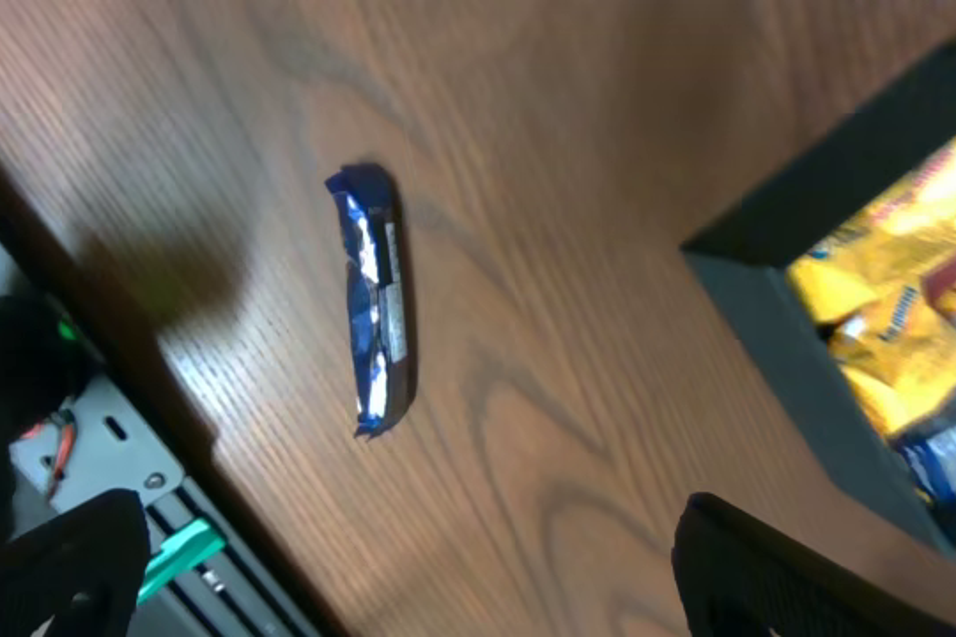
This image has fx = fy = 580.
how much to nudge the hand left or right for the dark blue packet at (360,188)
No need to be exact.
2 cm left, more or less.
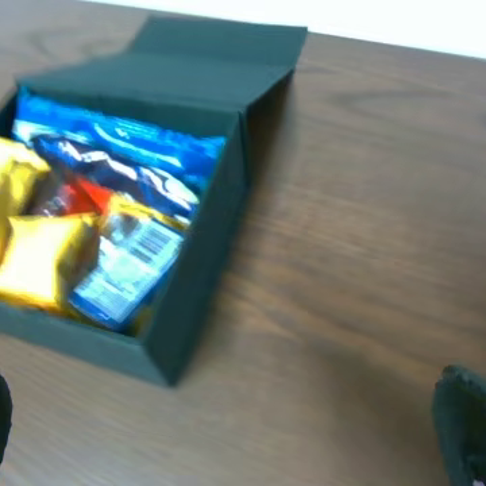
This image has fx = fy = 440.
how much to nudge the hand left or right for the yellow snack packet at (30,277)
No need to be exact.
11 cm left, more or less.
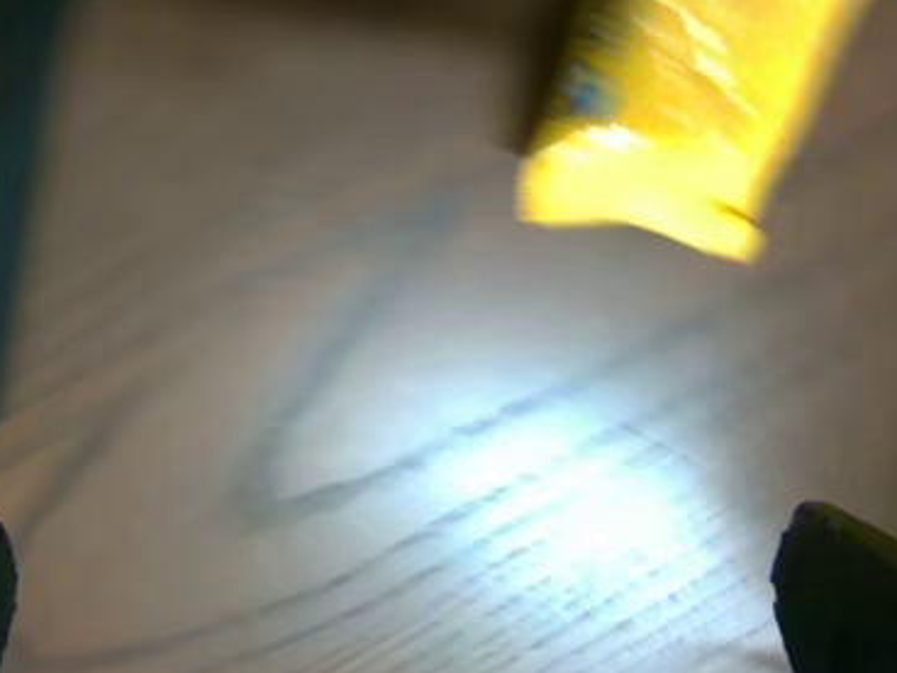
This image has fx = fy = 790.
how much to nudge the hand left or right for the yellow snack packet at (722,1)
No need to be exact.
7 cm right, more or less.
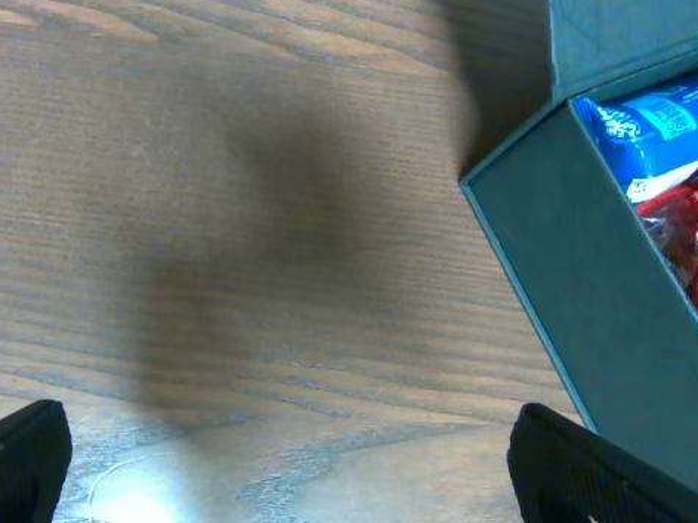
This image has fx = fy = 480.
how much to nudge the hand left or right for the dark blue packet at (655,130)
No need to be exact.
15 cm right, more or less.
